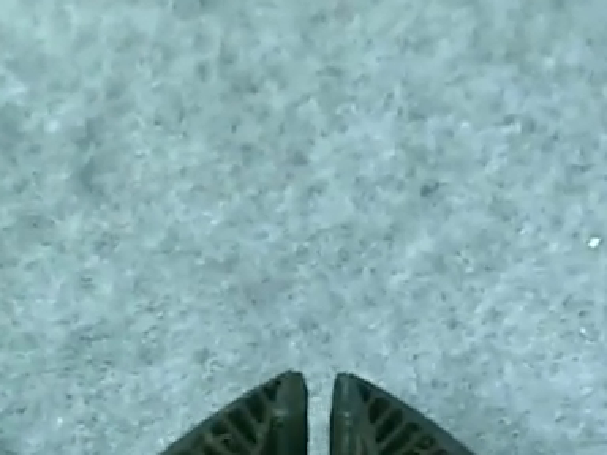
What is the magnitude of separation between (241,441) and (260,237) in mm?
47

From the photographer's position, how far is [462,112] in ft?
0.436

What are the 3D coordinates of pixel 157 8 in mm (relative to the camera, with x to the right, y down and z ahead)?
(-27, -40, 137)

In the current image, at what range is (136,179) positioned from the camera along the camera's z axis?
0.470ft

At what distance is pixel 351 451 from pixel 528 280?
0.051m

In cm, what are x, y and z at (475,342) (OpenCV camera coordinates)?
(3.5, 2.3, 14.0)

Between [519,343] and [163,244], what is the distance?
0.074m

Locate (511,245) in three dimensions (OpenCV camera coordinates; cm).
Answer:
(4.0, 0.3, 13.6)

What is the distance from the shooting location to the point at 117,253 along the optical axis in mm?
147

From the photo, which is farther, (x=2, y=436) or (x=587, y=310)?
(x=2, y=436)

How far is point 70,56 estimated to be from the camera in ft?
0.461

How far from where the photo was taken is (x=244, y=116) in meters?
0.138

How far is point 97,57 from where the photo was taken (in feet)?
0.459

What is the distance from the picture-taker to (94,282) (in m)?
0.148

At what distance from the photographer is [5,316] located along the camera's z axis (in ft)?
0.498

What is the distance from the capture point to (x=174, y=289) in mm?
146

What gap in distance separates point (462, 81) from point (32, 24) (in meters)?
0.081

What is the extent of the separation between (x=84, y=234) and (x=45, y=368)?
3.1 centimetres

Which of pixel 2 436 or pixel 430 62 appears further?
pixel 2 436
